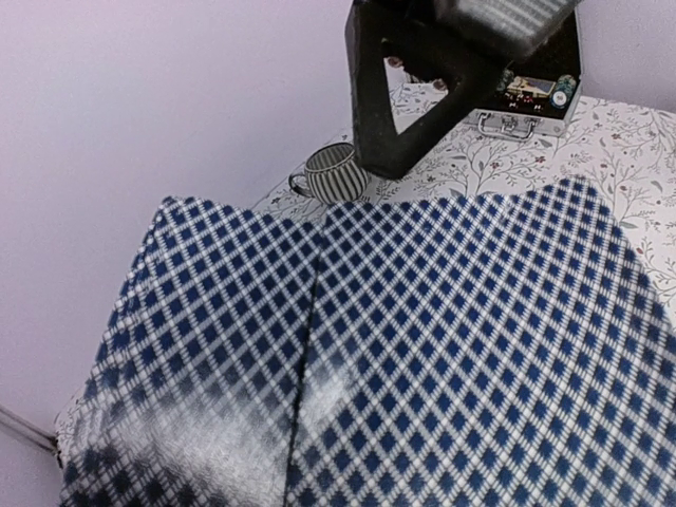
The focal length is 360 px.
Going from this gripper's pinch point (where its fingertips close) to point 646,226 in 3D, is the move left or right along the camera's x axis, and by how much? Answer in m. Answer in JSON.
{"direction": "right", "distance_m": 0.389}

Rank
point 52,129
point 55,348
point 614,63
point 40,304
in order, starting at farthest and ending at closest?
point 614,63 → point 55,348 → point 40,304 → point 52,129

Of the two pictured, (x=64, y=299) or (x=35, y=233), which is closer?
(x=35, y=233)

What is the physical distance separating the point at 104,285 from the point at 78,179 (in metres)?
0.18

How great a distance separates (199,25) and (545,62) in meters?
0.67

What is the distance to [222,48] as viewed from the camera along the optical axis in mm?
540

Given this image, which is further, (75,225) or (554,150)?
(554,150)

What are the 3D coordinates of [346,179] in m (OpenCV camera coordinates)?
(0.018, -0.105, 0.535)

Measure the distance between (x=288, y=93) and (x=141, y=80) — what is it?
29.5cm

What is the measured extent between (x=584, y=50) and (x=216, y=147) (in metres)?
0.76

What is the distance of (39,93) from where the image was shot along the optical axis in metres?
0.36

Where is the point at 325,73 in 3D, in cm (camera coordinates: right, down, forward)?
(-1.9, -37.8, 71.4)

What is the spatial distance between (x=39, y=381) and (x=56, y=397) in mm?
47

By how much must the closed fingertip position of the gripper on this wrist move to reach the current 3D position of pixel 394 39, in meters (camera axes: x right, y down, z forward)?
(0.024, -0.136, 0.033)

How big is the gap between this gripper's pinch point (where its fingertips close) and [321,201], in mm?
496

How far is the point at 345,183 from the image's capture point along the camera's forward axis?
0.54 m

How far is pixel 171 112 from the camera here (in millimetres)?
519

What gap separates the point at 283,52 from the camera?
0.63 m

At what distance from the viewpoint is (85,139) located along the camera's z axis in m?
0.43

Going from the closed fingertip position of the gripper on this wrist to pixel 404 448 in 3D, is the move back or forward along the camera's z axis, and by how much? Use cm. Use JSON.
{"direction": "back", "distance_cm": 5.3}

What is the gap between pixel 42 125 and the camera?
37.8 centimetres

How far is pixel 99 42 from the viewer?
397mm

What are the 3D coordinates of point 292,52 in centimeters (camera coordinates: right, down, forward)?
(-8.5, -39.0, 64.0)

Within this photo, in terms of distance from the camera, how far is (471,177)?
51.6 cm

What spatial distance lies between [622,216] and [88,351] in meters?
0.84

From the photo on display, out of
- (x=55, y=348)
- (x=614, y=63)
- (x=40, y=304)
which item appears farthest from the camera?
(x=614, y=63)
